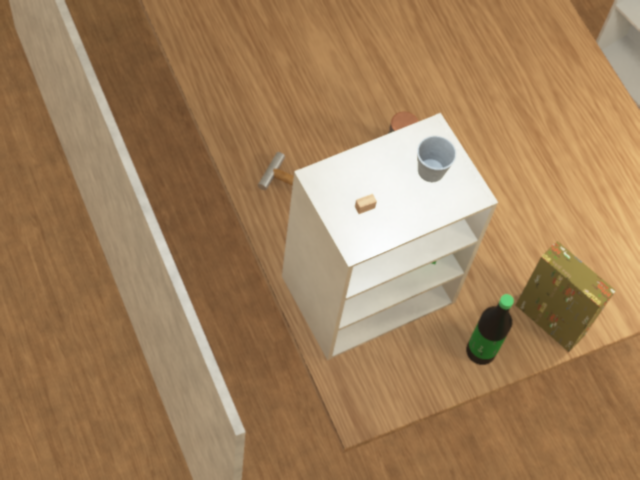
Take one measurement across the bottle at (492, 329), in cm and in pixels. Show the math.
True span ≈ 7.4 cm
Opposite edges: (478, 322), (506, 336)
Span in the image = sqrt((506 - 478)^2 + (336 - 322)^2) = 31 px
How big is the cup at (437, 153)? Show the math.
True span ≈ 9.7 cm
Opposite edges: (437, 136), (437, 181)
Span in the image = 181 - 136 = 45 px
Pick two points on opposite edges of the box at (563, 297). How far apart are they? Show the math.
True span ≈ 18.5 cm
Opposite edges: (533, 271), (593, 322)
Span in the image = sqrt((593 - 533)^2 + (322 - 271)^2) = 79 px
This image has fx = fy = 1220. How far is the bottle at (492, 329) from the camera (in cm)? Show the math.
Distance from the camera = focal length * true span / span in the image = 1220 * 7.4 / 31 = 291.2 cm
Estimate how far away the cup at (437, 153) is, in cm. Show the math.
Distance from the camera = focal length * true span / span in the image = 1220 * 9.7 / 45 = 263.0 cm
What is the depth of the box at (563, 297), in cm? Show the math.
Distance from the camera = focal length * true span / span in the image = 1220 * 18.5 / 79 = 285.7 cm
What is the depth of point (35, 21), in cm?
348.6
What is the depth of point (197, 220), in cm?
394.7
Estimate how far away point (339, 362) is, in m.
2.994
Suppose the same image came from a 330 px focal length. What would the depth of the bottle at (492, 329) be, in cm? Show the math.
Distance from the camera = focal length * true span / span in the image = 330 * 7.4 / 31 = 78.8 cm
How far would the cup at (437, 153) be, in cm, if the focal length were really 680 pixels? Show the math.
Distance from the camera = focal length * true span / span in the image = 680 * 9.7 / 45 = 146.6 cm
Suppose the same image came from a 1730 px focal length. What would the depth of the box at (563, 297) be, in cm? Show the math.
Distance from the camera = focal length * true span / span in the image = 1730 * 18.5 / 79 = 405.1 cm
